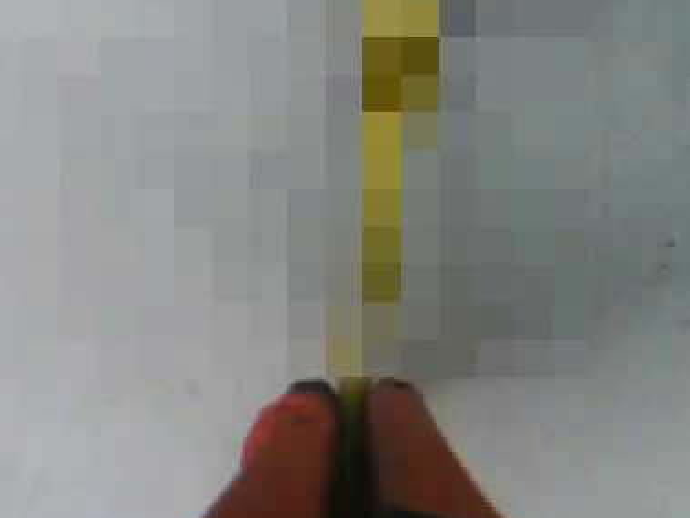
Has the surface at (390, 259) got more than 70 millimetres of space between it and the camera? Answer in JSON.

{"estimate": true}

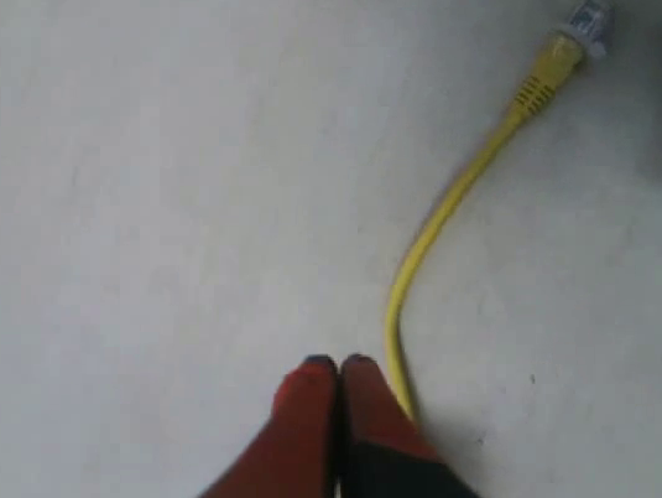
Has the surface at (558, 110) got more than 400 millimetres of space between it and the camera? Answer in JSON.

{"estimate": false}

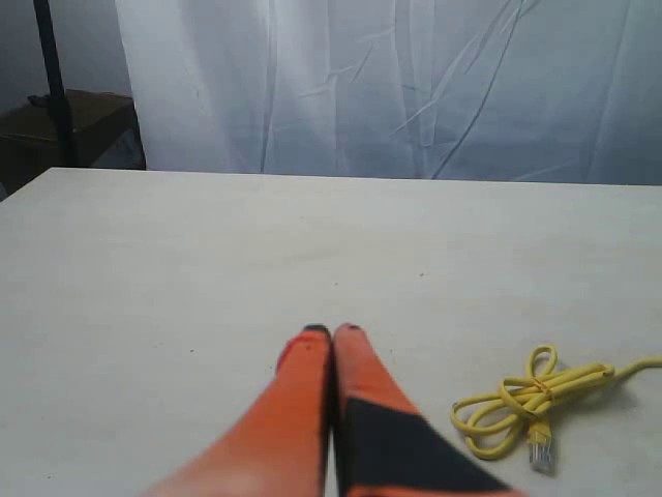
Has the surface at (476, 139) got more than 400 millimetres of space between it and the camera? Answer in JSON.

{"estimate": true}

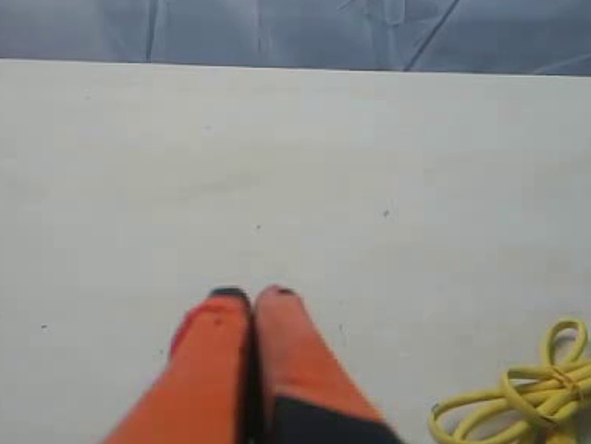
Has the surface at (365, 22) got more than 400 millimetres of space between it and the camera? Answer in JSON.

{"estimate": true}

